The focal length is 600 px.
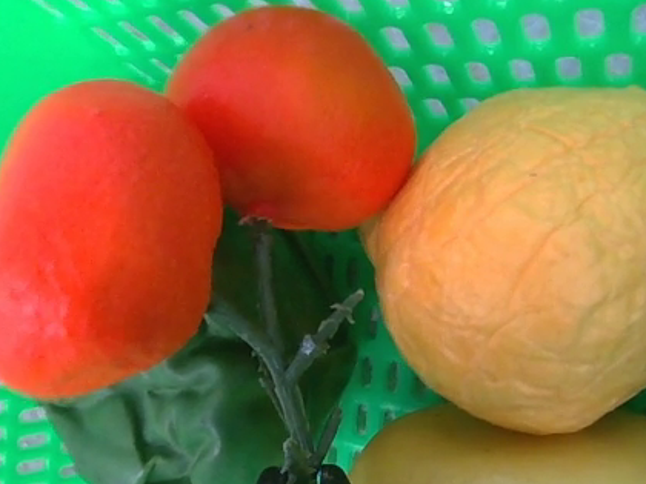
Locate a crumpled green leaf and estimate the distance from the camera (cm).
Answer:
[177, 432], 10.5 cm

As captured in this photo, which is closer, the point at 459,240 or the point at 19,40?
the point at 459,240

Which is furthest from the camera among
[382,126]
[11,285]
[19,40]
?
[19,40]

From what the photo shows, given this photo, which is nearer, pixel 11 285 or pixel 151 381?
pixel 11 285

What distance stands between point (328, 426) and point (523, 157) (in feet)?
0.193

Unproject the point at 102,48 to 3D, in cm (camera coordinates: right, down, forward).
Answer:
(-4.4, -3.8, 11.9)

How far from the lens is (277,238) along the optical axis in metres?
0.107

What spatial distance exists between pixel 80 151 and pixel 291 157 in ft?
0.094

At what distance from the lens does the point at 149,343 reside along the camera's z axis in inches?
3.00

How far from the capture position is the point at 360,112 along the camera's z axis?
8.8cm

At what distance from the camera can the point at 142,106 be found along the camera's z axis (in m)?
0.079

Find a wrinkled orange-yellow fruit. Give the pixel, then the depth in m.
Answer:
(554,255), 0.079 m

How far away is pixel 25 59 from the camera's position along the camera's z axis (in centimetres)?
11.9

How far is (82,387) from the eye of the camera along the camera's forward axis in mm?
77

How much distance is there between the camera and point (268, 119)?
0.085 metres

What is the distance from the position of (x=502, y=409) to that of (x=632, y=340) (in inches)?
0.79

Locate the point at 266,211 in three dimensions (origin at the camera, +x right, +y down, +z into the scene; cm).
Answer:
(-0.9, -0.5, 9.5)

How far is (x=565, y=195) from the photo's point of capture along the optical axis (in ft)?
0.262

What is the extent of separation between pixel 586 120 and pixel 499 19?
0.019 meters
